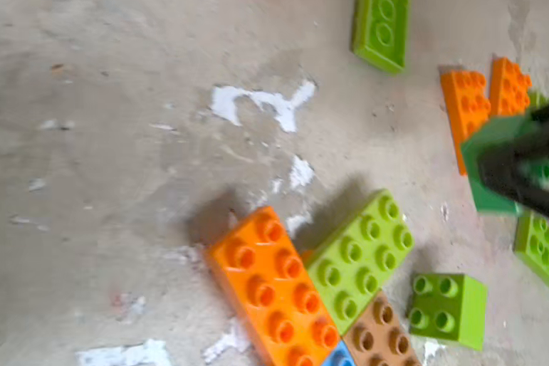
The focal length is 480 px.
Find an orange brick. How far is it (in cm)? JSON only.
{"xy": [257, 265], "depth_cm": 18.6}
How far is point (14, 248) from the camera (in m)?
0.16
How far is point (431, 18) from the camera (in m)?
0.32
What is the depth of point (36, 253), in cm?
16.0
